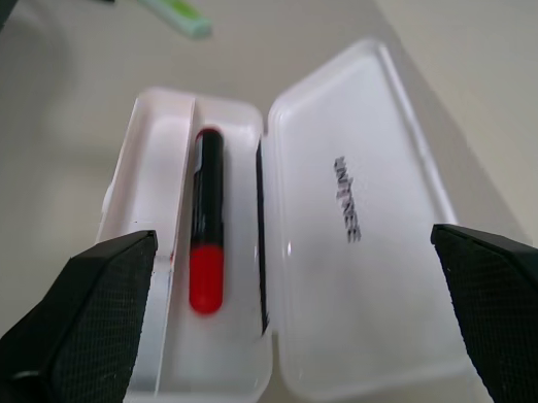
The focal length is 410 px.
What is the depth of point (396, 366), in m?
0.136
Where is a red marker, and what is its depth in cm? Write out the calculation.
Position in the image: (207, 221)
Opposite edges: (192, 222), (223, 222)
Apparent span = 223 - 192 = 31 px
Real span: about 1.6 cm
Distance = focal length * real span / apparent span = 410 * 1.6 / 31 = 21.2 cm
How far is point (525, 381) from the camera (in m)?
0.067
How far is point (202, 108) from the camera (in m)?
0.278
